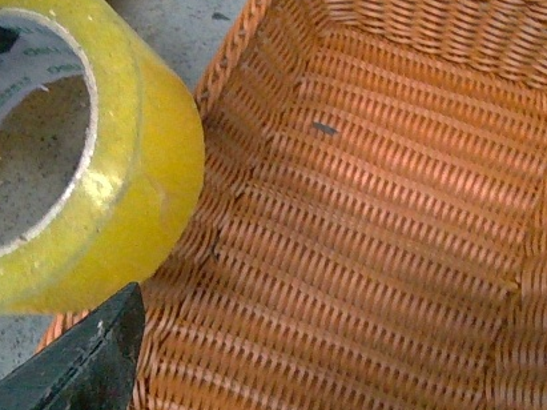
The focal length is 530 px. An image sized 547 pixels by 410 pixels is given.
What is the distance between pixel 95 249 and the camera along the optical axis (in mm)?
153

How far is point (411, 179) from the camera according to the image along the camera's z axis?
1.049ft

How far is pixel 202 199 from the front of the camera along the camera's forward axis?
298mm

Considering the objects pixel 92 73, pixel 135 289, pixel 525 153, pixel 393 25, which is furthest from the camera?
pixel 393 25

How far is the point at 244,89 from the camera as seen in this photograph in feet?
1.016

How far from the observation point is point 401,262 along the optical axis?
0.302 metres

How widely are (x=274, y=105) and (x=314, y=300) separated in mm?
123

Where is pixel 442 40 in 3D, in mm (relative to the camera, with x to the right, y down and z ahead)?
(113, -110, 343)

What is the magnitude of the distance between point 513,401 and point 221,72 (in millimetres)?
228

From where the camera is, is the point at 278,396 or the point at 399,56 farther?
the point at 399,56

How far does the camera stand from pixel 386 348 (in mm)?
286

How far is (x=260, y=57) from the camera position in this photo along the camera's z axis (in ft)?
1.038

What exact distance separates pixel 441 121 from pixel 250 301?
0.164 metres

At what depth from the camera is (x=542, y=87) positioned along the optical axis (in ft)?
1.108

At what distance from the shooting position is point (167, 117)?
16.9 cm

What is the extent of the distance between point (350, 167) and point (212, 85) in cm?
9.7

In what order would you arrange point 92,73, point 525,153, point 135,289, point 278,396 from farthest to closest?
point 525,153 → point 278,396 → point 92,73 → point 135,289

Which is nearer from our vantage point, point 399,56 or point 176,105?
point 176,105

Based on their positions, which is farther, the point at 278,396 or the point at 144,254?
the point at 278,396

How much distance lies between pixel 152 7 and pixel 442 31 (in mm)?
211

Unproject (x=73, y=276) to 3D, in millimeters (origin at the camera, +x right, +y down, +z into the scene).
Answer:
(-56, 20, 155)

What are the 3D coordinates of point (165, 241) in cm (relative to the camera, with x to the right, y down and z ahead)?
(-3.6, 1.2, 18.0)
